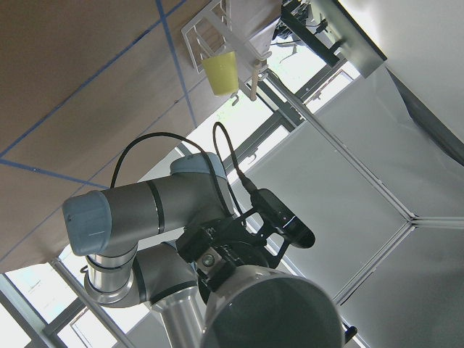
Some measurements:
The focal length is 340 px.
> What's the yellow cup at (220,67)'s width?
Approx. 6.3 cm
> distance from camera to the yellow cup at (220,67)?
Approx. 71.5 cm
